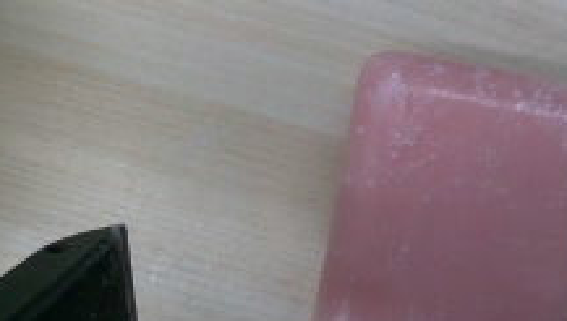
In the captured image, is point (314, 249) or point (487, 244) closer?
point (487, 244)

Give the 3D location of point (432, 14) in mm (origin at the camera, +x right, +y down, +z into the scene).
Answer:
(36, -35, 135)

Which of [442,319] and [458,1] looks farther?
[458,1]

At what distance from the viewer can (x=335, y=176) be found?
0.14 m

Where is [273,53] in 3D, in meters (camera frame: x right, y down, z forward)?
(-0.002, -0.026, 0.144)

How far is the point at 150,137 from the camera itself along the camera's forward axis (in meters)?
0.15

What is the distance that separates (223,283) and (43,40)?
3.07 inches

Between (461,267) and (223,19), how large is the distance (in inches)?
3.33

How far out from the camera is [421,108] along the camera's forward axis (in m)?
0.11

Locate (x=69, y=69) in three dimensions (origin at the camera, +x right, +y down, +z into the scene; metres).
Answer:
(-0.054, -0.023, 0.157)

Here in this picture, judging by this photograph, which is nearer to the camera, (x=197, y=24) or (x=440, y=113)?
(x=440, y=113)

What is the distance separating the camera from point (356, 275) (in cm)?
10.9

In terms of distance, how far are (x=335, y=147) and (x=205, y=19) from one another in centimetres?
4.5

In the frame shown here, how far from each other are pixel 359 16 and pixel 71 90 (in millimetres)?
76

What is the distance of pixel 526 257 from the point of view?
0.10 metres

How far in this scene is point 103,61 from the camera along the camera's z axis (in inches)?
6.08

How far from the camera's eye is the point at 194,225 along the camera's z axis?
150 mm

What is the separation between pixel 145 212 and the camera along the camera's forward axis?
0.15 m

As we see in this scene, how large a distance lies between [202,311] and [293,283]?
2.6 cm

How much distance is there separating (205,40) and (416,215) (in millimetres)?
73

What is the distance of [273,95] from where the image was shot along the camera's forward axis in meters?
0.14
